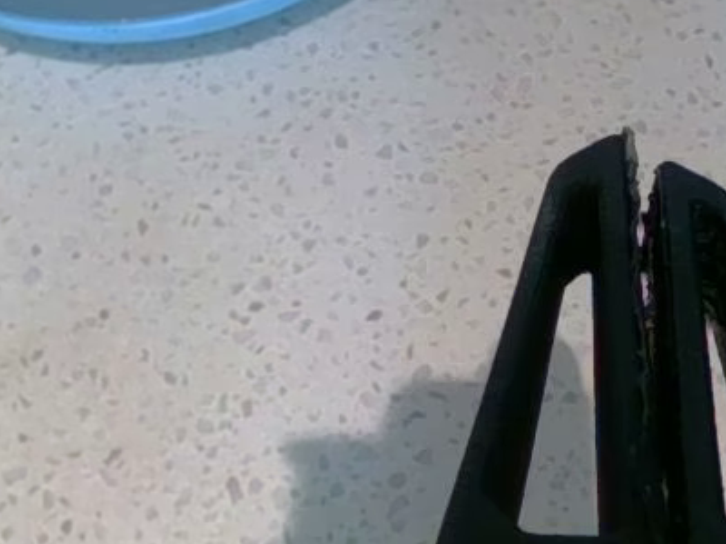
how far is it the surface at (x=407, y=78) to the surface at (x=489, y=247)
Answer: approximately 6.0 centimetres
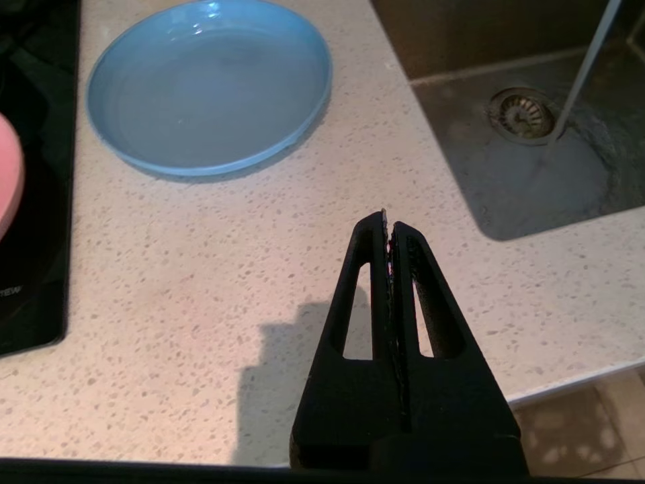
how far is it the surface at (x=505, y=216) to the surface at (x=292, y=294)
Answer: approximately 37.6 centimetres
